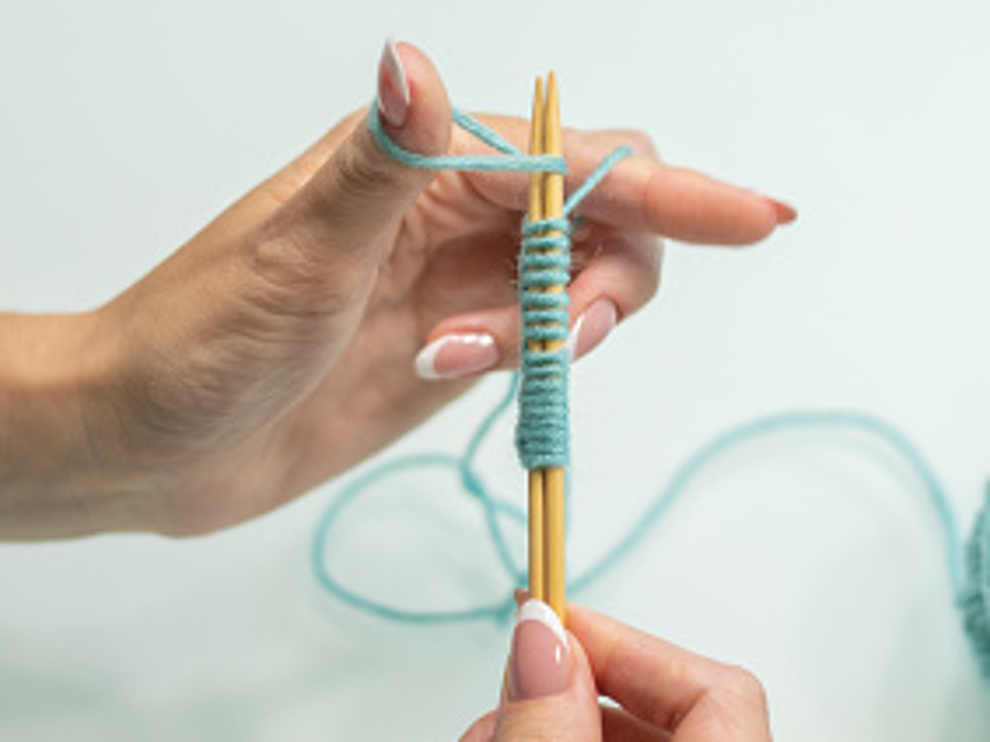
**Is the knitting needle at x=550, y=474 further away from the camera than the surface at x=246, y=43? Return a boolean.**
False

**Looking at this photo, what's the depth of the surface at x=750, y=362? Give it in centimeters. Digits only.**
63.6

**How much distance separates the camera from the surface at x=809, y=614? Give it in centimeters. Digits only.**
60.6

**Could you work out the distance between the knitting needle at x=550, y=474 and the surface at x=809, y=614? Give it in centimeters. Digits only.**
17.2

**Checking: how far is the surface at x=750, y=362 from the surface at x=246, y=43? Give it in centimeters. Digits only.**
21.5

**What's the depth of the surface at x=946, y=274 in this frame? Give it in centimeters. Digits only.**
64.4

